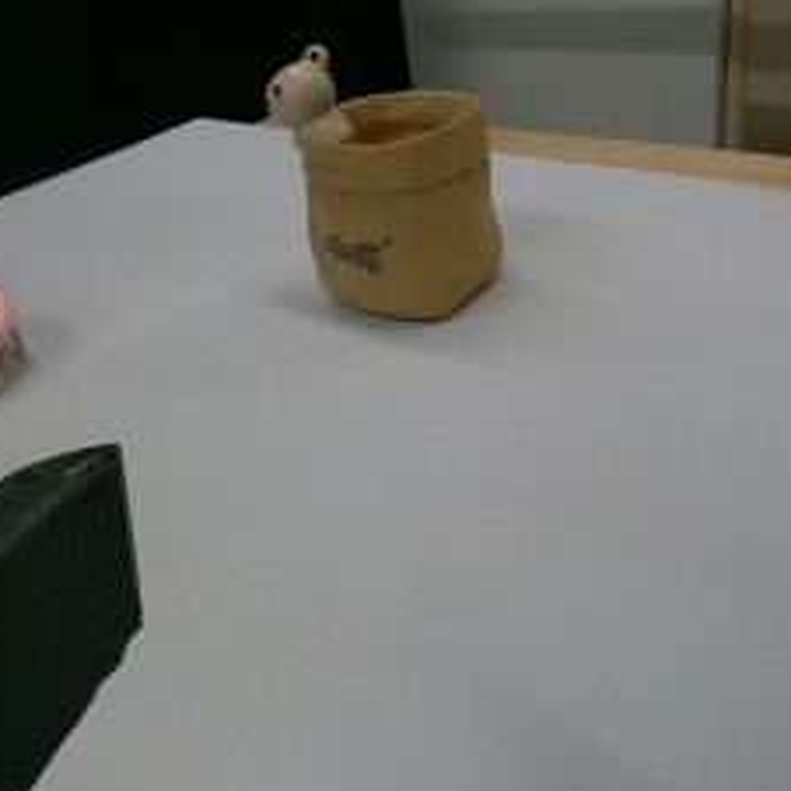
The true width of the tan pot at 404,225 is 8 cm.
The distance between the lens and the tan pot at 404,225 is 30 cm.
